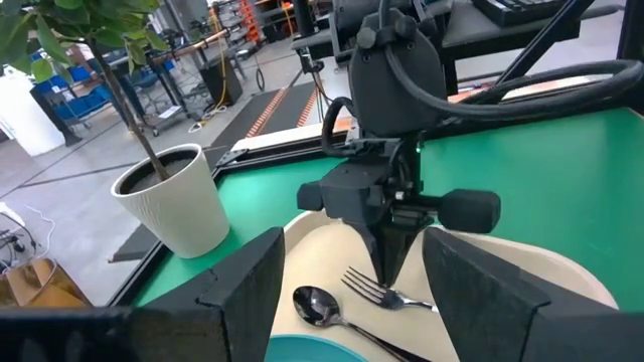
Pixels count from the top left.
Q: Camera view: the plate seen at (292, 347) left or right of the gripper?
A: left
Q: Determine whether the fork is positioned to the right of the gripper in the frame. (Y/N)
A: Y
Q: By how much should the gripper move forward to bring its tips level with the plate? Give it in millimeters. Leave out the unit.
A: 131
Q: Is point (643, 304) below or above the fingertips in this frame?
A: below
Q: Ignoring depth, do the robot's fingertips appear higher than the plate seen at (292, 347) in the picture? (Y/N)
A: Y
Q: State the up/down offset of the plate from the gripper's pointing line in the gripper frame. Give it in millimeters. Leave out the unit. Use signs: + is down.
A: 186
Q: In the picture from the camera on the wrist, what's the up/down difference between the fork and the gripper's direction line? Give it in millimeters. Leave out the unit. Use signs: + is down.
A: 176
